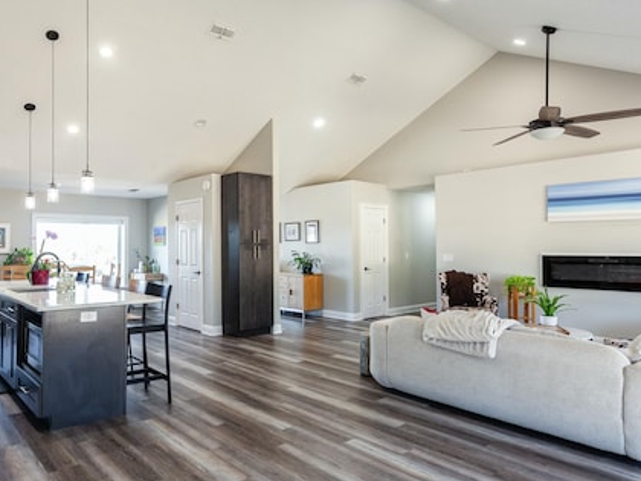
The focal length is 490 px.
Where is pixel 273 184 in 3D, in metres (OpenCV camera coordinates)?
(-0.70, -0.83, 7.07)

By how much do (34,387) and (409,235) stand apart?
7.27 metres

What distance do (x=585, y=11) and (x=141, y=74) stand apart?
4.28m

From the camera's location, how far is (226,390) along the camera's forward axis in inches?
173

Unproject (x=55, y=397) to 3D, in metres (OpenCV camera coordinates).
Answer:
(-1.93, 1.14, 3.36)

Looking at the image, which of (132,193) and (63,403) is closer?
(63,403)

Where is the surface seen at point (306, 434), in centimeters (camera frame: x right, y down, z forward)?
(-11, 136, 342)

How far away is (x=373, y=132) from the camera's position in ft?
27.6

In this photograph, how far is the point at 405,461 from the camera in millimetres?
3038

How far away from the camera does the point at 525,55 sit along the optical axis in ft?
22.8

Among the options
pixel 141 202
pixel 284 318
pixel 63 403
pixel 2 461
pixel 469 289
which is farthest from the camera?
pixel 141 202

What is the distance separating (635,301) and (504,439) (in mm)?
3824

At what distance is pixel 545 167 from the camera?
692 centimetres

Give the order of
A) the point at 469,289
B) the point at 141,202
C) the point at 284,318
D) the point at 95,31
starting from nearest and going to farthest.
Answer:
1. the point at 95,31
2. the point at 469,289
3. the point at 284,318
4. the point at 141,202

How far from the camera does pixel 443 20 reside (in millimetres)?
5890

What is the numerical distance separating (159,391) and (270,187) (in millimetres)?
3589

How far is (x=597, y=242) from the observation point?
21.5 ft

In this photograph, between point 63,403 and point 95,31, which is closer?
point 63,403

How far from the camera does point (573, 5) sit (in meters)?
4.24

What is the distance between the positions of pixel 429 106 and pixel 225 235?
4.05 metres

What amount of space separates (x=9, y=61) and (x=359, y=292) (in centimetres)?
600

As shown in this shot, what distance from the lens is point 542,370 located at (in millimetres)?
3351

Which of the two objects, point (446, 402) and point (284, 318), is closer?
point (446, 402)
